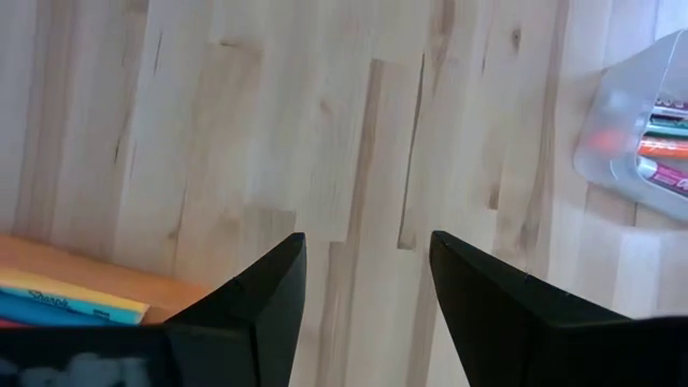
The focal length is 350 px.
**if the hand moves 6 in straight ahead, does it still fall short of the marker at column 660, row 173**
yes

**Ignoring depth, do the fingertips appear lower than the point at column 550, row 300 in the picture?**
no

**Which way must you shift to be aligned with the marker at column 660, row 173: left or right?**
right

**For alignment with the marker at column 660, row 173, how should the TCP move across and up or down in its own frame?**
right 11.1 in and down 1.6 in

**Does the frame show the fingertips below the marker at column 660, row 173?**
yes

